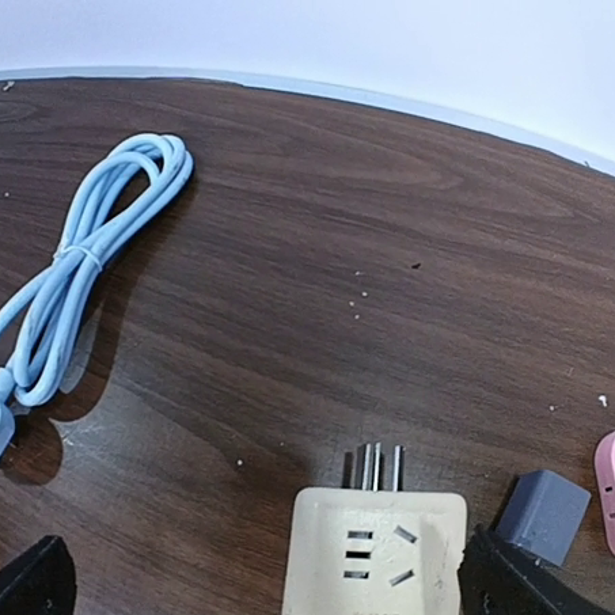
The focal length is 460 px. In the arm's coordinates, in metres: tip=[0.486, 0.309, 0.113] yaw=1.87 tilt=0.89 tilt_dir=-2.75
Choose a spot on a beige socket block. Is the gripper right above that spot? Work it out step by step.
Beige socket block: at (376, 555)
Spot straight below the gripper: (285, 560)
Offset right in the image ≈ 0.028 m
Offset up in the image ≈ 0.000 m
Image right, in the arm's axes = (cos(yaw), sin(yaw)) = (cos(1.87), sin(1.87)) = (-0.295, 0.956)
Image up, in the arm's axes = (-sin(yaw), cos(yaw)) = (-0.956, -0.295)
Move = offset right × image right + offset up × image up = 0.028 × (-0.295, 0.956) + 0.000 × (-0.956, -0.295) = (-0.008, 0.027) m
Goal = tip + move = (0.486, 0.309) + (-0.008, 0.027) = (0.478, 0.336) m
Length of the move = √((-0.008)² + 0.027²) = 0.028 m
Lined up (within 0.02 m)? 0.028 ≥ 0.02, so no
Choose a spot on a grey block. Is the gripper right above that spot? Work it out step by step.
Grey block: at (545, 512)
Spot straight below the gripper: (285, 560)
Offset right in the image ≈ 0.101 m
Offset up in the image ≈ 0.005 m
Image right, in the arm's axes = (cos(yaw), sin(yaw)) = (cos(1.87), sin(1.87)) = (-0.295, 0.956)
Image up, in the arm's axes = (-sin(yaw), cos(yaw)) = (-0.956, -0.295)
Move = offset right × image right + offset up × image up = 0.101 × (-0.295, 0.956) + 0.005 × (-0.956, -0.295) = (-0.035, 0.095) m
Goal = tip + move = (0.486, 0.309) + (-0.035, 0.095) = (0.451, 0.404) m
Length of the move = √((-0.035)² + 0.095²) = 0.101 m
Lined up (within 0.02 m)? 0.101 ≥ 0.02, so no
